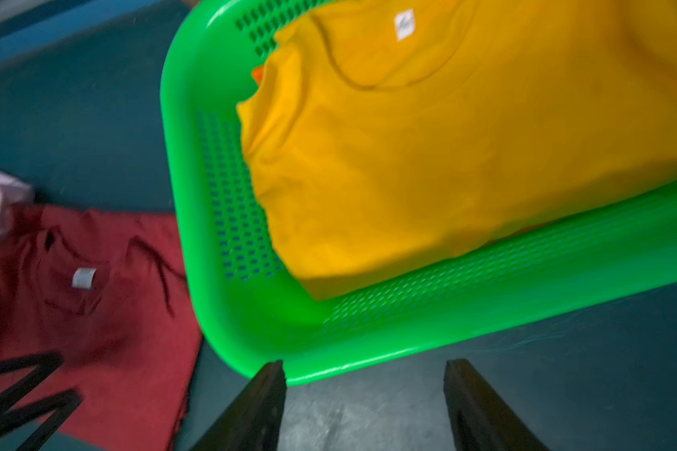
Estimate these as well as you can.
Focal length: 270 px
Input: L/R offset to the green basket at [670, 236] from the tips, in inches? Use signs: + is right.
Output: 6.3
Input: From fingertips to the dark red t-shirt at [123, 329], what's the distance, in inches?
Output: 12.9
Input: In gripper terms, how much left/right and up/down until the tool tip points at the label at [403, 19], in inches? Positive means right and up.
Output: (1.4, 5.3)
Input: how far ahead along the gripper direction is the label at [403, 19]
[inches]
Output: 8.0
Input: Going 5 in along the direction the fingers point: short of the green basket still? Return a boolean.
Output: false
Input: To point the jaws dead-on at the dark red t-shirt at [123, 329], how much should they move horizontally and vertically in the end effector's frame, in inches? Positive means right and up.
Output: (-10.2, -5.2)
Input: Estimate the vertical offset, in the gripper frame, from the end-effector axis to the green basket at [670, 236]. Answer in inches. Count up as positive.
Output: 1.0
